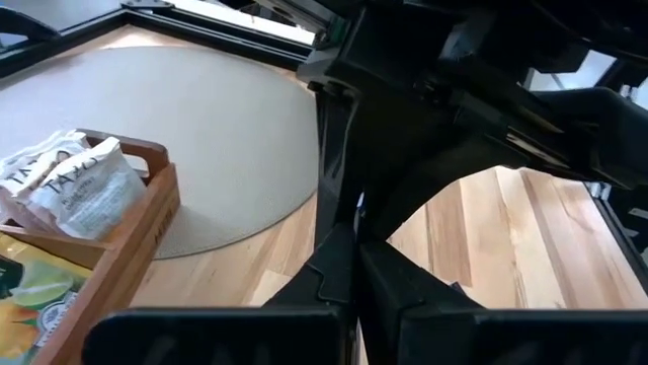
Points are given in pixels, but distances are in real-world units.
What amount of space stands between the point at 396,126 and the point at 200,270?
0.216 metres

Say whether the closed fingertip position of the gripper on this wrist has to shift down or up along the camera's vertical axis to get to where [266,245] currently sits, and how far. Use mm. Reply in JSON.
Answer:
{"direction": "down", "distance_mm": 34}

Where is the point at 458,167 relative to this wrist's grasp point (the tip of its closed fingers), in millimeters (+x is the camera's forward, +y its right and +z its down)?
(3, 35, -25)

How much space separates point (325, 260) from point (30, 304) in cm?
20.9

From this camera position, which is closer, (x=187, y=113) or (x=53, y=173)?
(x=53, y=173)

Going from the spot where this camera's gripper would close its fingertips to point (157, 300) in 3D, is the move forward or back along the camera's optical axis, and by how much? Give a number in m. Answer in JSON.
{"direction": "forward", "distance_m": 0.126}

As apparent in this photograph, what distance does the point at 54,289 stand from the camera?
197 millimetres

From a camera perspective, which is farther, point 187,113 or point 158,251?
point 187,113

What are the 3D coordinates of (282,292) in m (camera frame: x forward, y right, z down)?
(0.063, -0.008, 0.020)

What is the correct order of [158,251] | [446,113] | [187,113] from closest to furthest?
1. [446,113]
2. [158,251]
3. [187,113]

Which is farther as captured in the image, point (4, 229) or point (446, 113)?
point (4, 229)

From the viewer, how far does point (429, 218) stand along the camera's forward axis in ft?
1.138

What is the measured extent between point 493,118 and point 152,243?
0.810 feet

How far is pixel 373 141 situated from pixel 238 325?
3.13 inches

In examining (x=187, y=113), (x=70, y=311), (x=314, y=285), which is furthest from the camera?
(x=187, y=113)

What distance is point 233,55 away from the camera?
53.9cm

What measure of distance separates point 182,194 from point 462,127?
27.5cm

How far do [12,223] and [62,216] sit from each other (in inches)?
1.28

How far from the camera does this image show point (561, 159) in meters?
0.122

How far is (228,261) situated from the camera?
269mm

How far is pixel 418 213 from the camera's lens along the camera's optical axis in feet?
1.149

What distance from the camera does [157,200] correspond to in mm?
249

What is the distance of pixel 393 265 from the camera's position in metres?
0.075

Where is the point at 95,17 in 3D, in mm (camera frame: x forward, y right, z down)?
(496, -353, -256)

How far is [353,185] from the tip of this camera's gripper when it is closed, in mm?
19

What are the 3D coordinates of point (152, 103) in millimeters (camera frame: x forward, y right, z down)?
(403, -216, -101)

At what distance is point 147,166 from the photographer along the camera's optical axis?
258 millimetres
